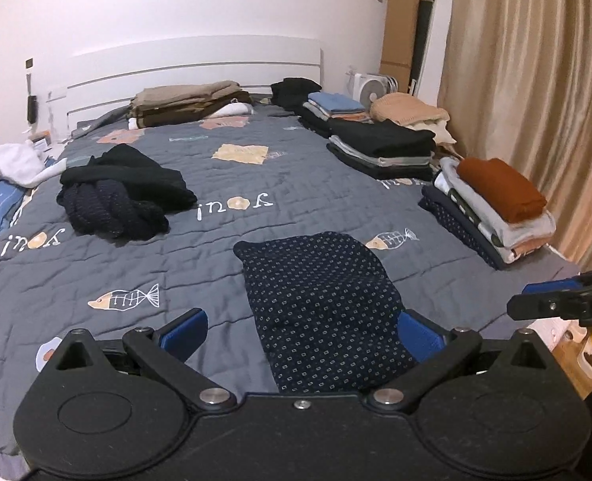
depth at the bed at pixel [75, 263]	486 mm
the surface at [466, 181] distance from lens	631 mm
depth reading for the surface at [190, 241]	580 mm
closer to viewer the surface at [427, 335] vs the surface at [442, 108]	the surface at [427, 335]
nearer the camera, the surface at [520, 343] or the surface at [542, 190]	the surface at [520, 343]
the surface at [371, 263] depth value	470 mm
